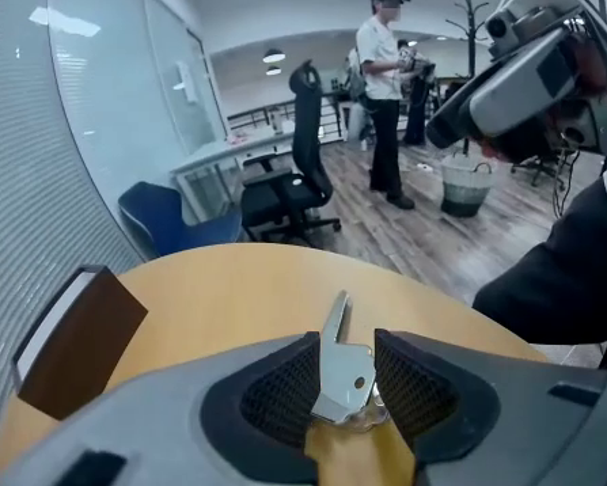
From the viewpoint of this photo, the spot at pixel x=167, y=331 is 24.5 cm away.
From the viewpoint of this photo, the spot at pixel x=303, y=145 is 111.2 cm away.
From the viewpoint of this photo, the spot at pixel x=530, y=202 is 120.5 cm away.
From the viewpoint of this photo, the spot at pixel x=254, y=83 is 319.7 cm away.
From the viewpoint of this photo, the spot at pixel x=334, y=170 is 271.0 cm away.
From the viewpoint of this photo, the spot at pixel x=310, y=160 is 107.5 cm away.
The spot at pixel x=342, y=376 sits 13.6 cm from the camera.
